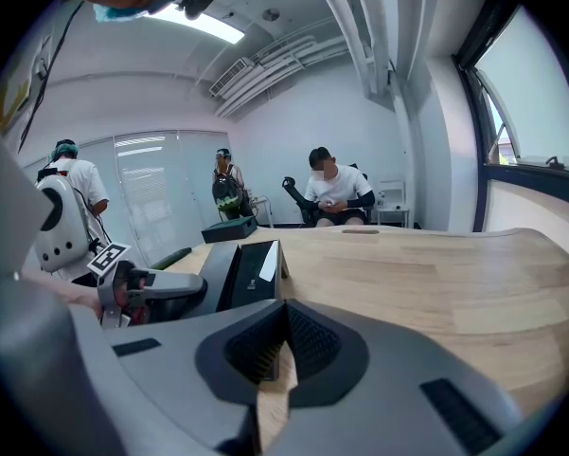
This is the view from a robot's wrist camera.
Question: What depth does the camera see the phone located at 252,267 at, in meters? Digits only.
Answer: 0.201

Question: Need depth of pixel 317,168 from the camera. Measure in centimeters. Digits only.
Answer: 106.5

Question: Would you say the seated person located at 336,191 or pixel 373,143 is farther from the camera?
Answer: pixel 373,143

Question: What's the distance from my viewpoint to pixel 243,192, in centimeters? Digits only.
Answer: 202.5

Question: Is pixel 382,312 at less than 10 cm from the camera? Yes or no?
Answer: no

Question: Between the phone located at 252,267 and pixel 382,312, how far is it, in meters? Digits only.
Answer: 0.199

